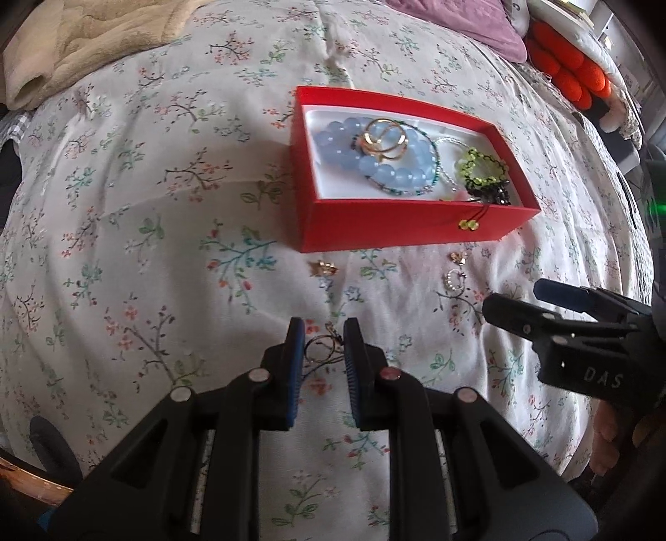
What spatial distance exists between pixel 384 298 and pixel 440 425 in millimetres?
100

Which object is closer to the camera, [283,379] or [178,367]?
[283,379]

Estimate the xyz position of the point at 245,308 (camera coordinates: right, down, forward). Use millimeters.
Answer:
(-43, 25, 137)

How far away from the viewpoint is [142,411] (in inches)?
4.28

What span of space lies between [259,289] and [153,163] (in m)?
0.136

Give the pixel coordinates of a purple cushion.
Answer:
(458,21)

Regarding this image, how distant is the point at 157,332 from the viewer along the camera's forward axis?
0.128m

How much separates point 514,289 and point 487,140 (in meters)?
0.135

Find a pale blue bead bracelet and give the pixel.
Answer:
(374, 153)

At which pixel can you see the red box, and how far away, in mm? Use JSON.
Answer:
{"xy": [399, 227], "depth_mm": 141}

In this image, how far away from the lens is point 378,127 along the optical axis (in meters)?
0.149

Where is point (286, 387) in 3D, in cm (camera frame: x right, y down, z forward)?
(-1.1, 3.9, 7.3)

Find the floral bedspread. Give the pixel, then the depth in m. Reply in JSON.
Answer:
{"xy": [145, 249], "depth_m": 0.142}

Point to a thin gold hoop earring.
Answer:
(322, 346)

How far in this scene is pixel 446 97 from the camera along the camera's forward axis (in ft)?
0.809

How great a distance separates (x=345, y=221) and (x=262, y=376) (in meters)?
0.083

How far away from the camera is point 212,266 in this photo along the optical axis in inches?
5.53

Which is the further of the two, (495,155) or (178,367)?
(495,155)

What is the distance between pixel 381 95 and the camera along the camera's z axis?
0.477ft

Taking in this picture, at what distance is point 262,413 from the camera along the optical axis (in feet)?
0.211

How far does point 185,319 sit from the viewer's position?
0.133 metres
